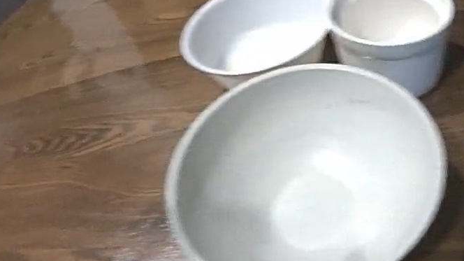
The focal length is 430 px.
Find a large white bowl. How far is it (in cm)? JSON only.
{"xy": [307, 178], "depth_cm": 26.5}
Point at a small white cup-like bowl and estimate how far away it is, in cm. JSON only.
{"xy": [392, 24], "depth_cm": 29.5}
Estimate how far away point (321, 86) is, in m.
0.253
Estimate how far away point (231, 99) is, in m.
0.251
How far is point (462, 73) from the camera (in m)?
0.299
